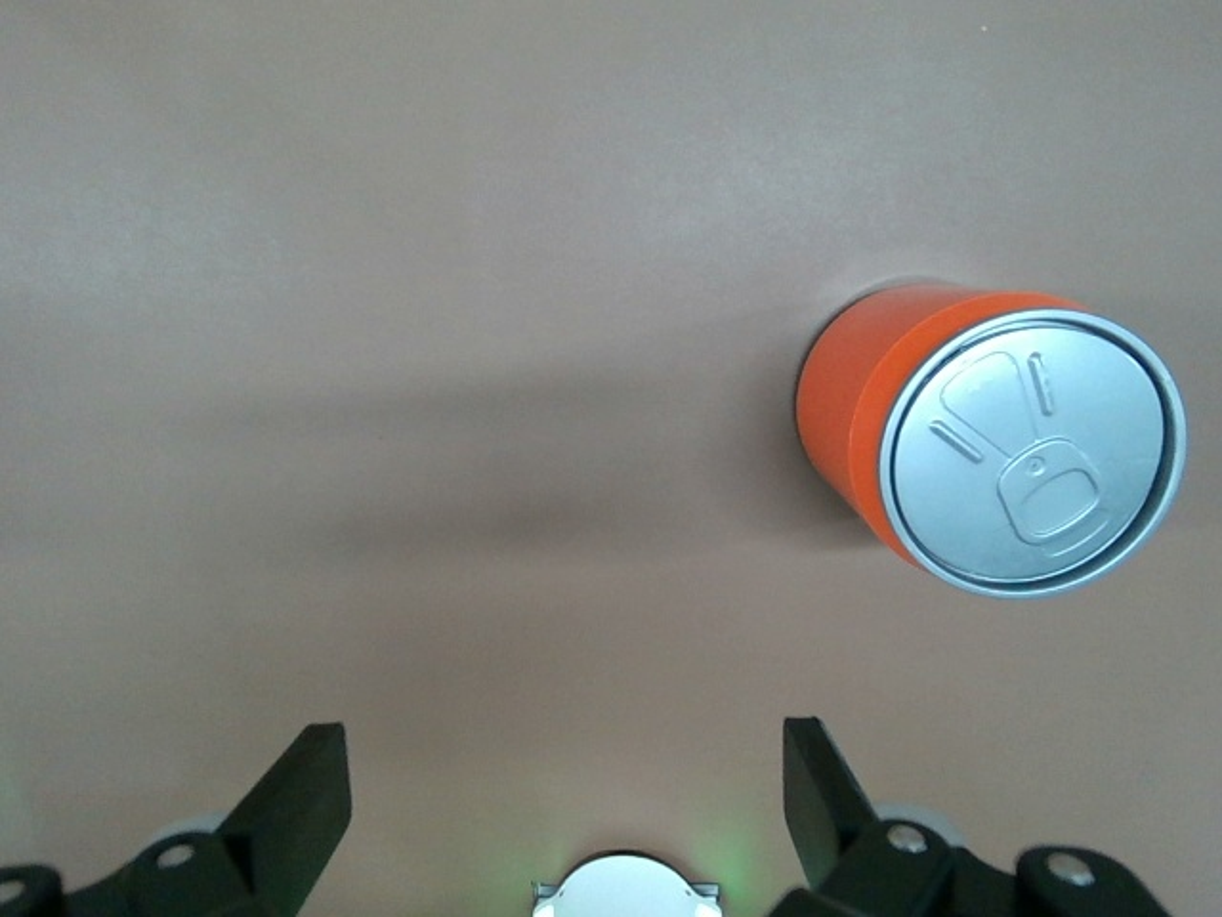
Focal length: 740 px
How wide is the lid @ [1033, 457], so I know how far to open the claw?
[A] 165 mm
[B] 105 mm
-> [A] 165 mm
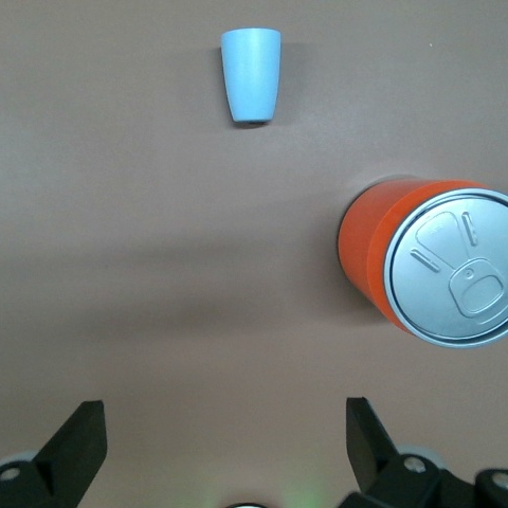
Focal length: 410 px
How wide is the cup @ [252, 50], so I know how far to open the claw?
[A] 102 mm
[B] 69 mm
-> [B] 69 mm
